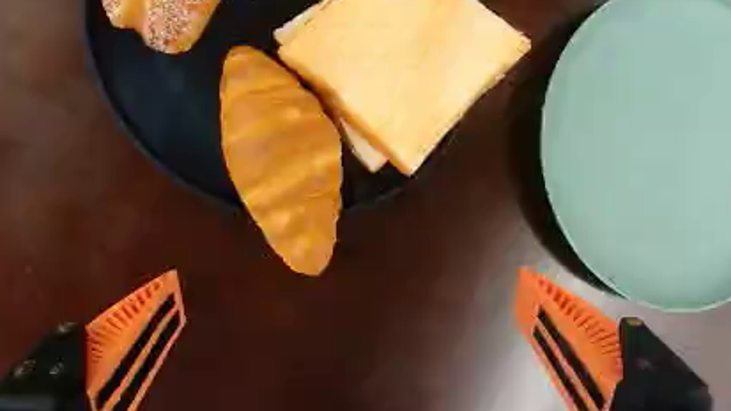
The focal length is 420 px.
Suppose a robot must pull the black plate near (163,100), not push it, so it ends up further off-centre in the image. Which side of the black plate near (163,100) should the gripper hold, left or right? -> left
Measuring sideways from the black plate near (163,100), which edge of the frame, left or right, could a ruler reach only in the longest distance? -> right
